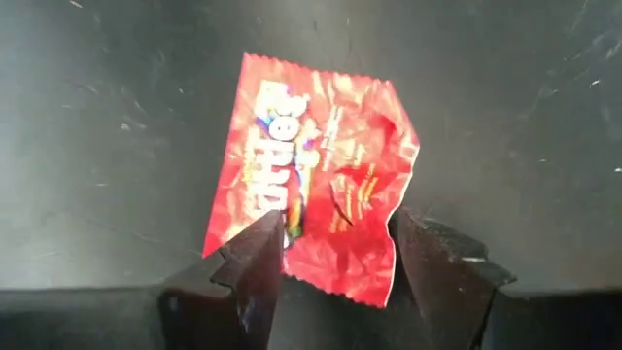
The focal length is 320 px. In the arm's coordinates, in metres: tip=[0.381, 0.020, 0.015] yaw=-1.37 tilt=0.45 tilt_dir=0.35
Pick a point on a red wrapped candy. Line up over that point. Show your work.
Red wrapped candy: pixel (316, 175)
Spot straight below the gripper: (339, 225)
Error right in the picture ≈ -0.009 m
Error up in the picture ≈ 0.018 m
Picture right, in the arm's axes = (cos(yaw), sin(yaw)) = (cos(-1.37), sin(-1.37)) = (0.199, -0.980)
Picture up, in the arm's axes = (-sin(yaw), cos(yaw)) = (0.980, 0.199)
Move = error right × picture right + error up × picture up = -0.009 × (0.199, -0.980) + 0.018 × (0.980, 0.199) = (0.016, 0.012) m
Goal = tip + move = (0.381, 0.020) + (0.016, 0.012) = (0.397, 0.032) m
Distance to move = √(0.016² + 0.012²) = 0.02000 m
Lined up before the move (within 0.02 m)? 0.02000 ≥ 0.02, so no
